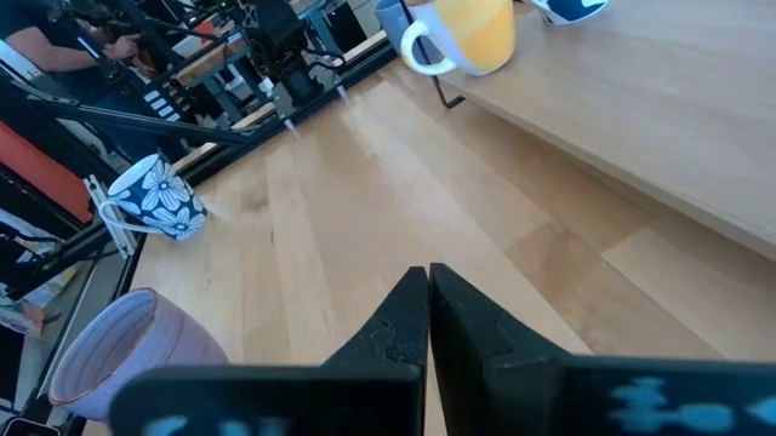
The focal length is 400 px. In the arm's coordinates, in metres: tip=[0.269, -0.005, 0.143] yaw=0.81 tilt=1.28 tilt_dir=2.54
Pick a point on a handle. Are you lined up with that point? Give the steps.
Handle: at (418, 30)
Spot straight below the gripper: below the image
Gap right in the image ≈ 0.005 m
Gap up in the image ≈ 0.337 m
Image right, in the arm's axes = (cos(yaw), sin(yaw)) = (cos(0.81), sin(0.81)) = (0.689, 0.724)
Image up, in the arm's axes = (-sin(yaw), cos(yaw)) = (-0.724, 0.689)
Move = gap right × image right + gap up × image up = 0.005 × (0.689, 0.724) + 0.337 × (-0.724, 0.689) = (-0.241, 0.236) m
Target = tip + move = (0.269, -0.005) + (-0.241, 0.236) = (0.028, 0.231) m
Distance to move = √((-0.241)² + 0.236²) = 0.337 m
Lined up (within 0.02 m)? 0.337 ≥ 0.02, so no
